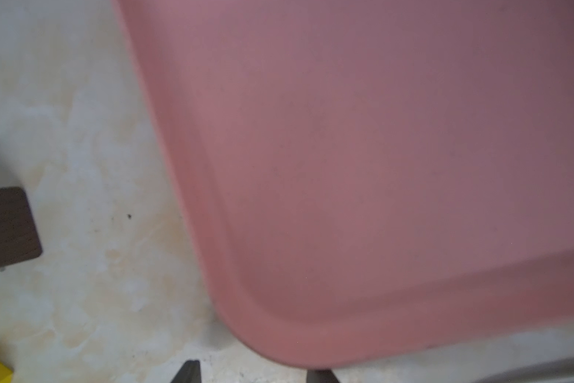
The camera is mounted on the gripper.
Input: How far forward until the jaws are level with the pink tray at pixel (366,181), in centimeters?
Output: 2.1cm
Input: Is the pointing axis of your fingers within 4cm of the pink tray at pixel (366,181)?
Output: No
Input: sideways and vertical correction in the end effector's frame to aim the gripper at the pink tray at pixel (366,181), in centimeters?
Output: Right 3.8cm and up 6.2cm
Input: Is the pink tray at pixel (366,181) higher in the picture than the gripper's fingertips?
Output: Yes
